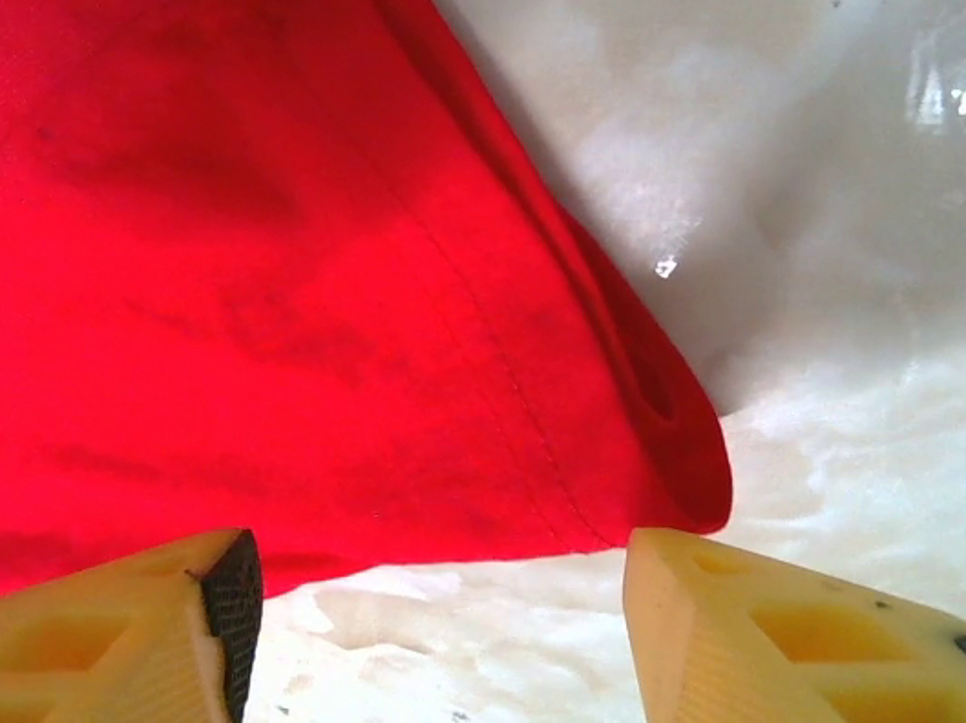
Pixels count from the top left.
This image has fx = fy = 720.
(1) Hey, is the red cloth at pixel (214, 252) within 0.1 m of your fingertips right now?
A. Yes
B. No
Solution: A.
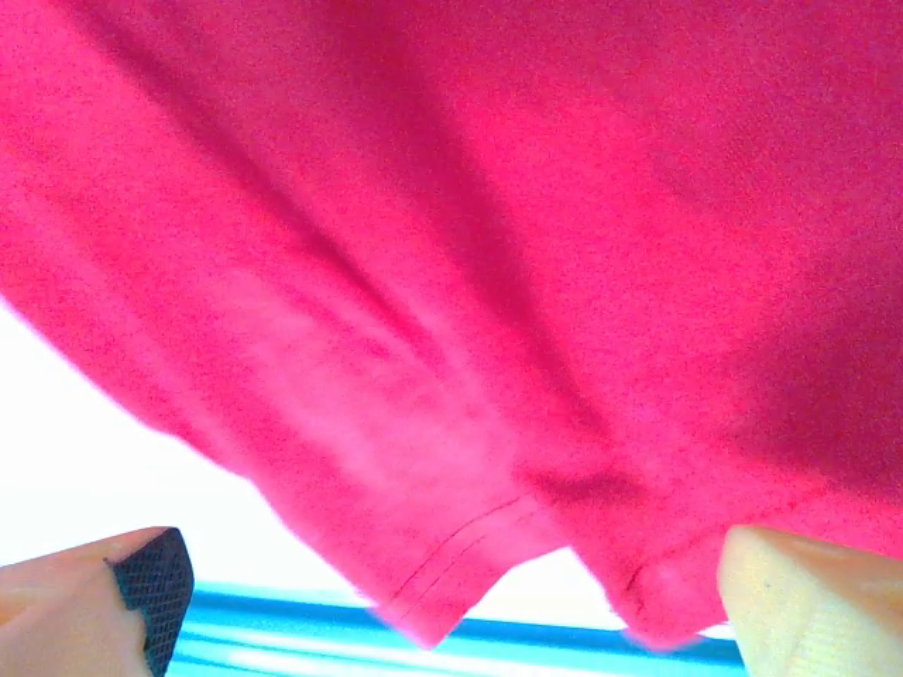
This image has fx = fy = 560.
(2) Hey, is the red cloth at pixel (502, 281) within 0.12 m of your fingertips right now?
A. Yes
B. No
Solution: A.
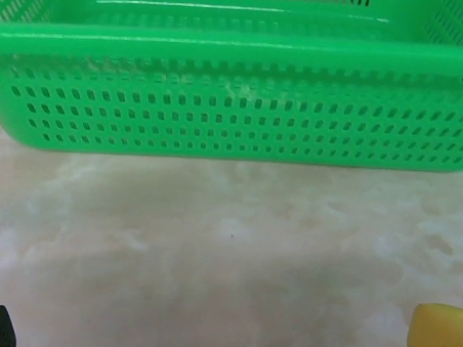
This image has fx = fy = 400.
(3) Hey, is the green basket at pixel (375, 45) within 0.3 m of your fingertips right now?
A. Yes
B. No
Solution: A.
